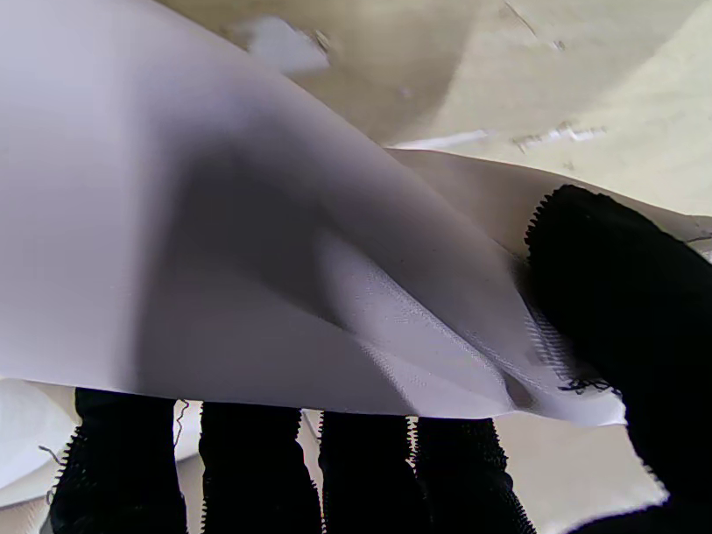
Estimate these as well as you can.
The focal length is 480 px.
Operator: Which of the spot at pixel (530,322) and the spot at pixel (368,107) is at the front, depth-wise? Use a full sentence.
Robot: Measured from the camera, the closer of the spot at pixel (530,322) and the spot at pixel (368,107) is the spot at pixel (530,322).
Operator: The spot at pixel (383,211) and the spot at pixel (447,15): distance? Use a full sentence.
Robot: The distance from the spot at pixel (383,211) to the spot at pixel (447,15) is 6.3 cm.
Operator: How far off is the spot at pixel (282,66) from whoever took this picture? Use a full sentence.
Robot: The distance from the camera to the spot at pixel (282,66) is 11.8 cm.
Operator: how about the spot at pixel (383,211), is it farther than 6 cm from the camera
Robot: Yep.
Operator: How far is the spot at pixel (447,15) from where the picture was taken? Use a full sentence.
Robot: Seen from the camera, the spot at pixel (447,15) lies at a depth of 11.3 cm.
Operator: For this image, determine the depth of the spot at pixel (642,84). Use a full sentence.
Robot: The distance between the lens and the spot at pixel (642,84) is 17.4 cm.
